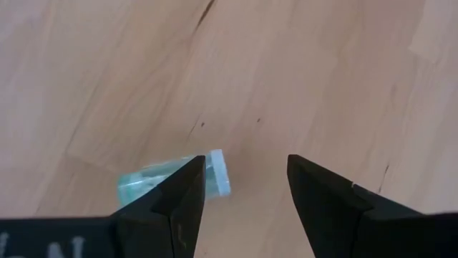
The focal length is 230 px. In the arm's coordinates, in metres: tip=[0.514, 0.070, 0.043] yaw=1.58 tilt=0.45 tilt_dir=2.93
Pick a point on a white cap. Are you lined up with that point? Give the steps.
White cap: pixel (220, 173)
Where the gripper would land: (238, 161)
Error right in the image ≈ -0.012 m
Error up in the image ≈ -0.007 m
Image right, in the arm's axes = (cos(yaw), sin(yaw)) = (cos(1.58), sin(1.58)) = (-0.009, 1.000)
Image up, in the arm's axes = (-sin(yaw), cos(yaw)) = (-1.000, -0.009)
Move = error right × image right + error up × image up = -0.012 × (-0.009, 1.000) + (-0.007) × (-1.000, -0.009) = (0.007, -0.012) m
New position = tip + move = (0.514, 0.070) + (0.007, -0.012) = (0.521, 0.058) m
Length of the move = √(0.007² + (-0.012)²) = 0.014 m
Lined up (within 0.02 m)? 0.014 < 0.02, so yes
